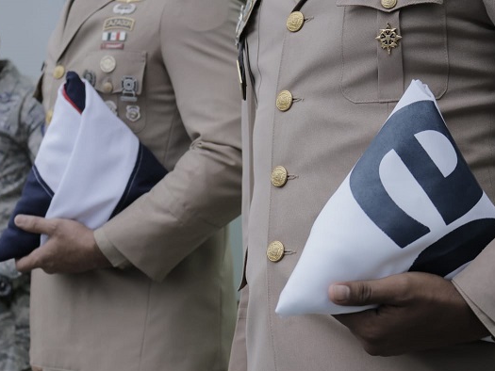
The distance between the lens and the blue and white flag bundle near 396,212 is 1.83 m.
